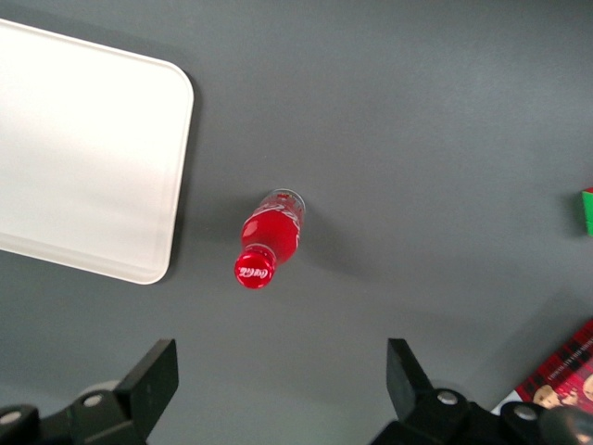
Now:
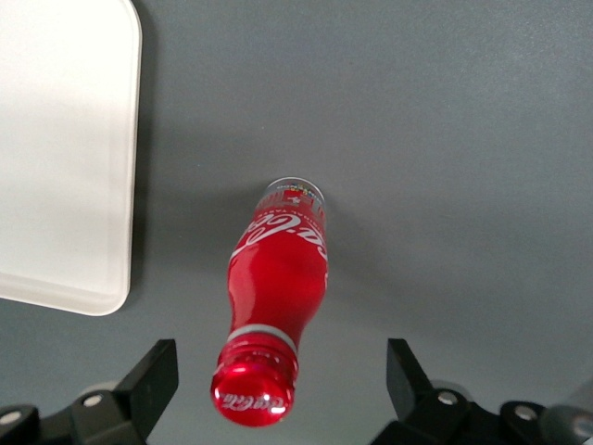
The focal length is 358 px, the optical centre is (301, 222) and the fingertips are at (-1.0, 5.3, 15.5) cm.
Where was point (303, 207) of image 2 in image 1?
[288, 203]
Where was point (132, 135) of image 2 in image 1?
[182, 159]
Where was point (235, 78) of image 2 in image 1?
[249, 125]
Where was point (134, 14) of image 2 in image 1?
[191, 88]
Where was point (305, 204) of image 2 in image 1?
[289, 202]
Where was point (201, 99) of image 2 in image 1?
[227, 138]
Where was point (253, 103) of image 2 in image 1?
[260, 141]
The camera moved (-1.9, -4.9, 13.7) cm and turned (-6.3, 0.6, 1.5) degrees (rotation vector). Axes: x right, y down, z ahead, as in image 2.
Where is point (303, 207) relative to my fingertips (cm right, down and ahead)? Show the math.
In image 1: (288, 203)
Lens distortion: small
With the camera's turn undone = (288, 203) rotated by (6.3, -0.6, -1.5) degrees = (283, 164)
Shift in y = 164 - 207 = -43 px
Pixels from centre = 164 - 222 = -58 px
Depth = (focal length * move down - pixels from centre * move ahead) / shift = (358 * (-4.9) - (-58) * 13.7) / (-43) = (-1754.2 - (-794.6)) / (-43) = -959.6 / (-43) = 22.3 cm
Right of the camera = (x - centre x) * depth / focal length = (303 - 301) * 22.3 / 358 = 0.1 cm
Down from the camera = (y - centre y) * depth / focal length = (207 - 222) * 22.3 / 358 = -0.9 cm
From the fingertips = (right, down, depth) - fingertips = (0.1, -0.9, 22.3) - (-1.0, 5.3, 15.5) = (1.1, -6.2, 6.8) cm
Is that point where the fingertips would close? no
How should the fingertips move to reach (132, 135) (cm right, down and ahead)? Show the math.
In image 1: (182, 159)
Lens distortion: small
With the camera's turn undone = (182, 159) rotated by (6.3, -0.6, -1.5) degrees = (173, 120)
Shift in x = 173 - 132 = 41 px
Pixels from centre = 173 - 301 = -128 px
Depth = (focal length * move right - pixels from centre * move ahead) / shift = (358 * (-1.9) - (-128) * 13.7) / 41 = (-680.2 - (-1753.6)) / 41 = 1073.4 / 41 = 26.2 cm
Right of the camera = (x - centre x) * depth / focal length = (132 - 301) * 26.2 / 358 = -12.4 cm
Down from the camera = (y - centre y) * depth / focal length = (135 - 222) * 26.2 / 358 = -6.4 cm
From the fingertips = (right, down, depth) - fingertips = (-12.4, -6.4, 26.2) - (-1.0, 5.3, 15.5) = (-11.4, -11.7, 10.7) cm
Is that point where the fingertips would close? no
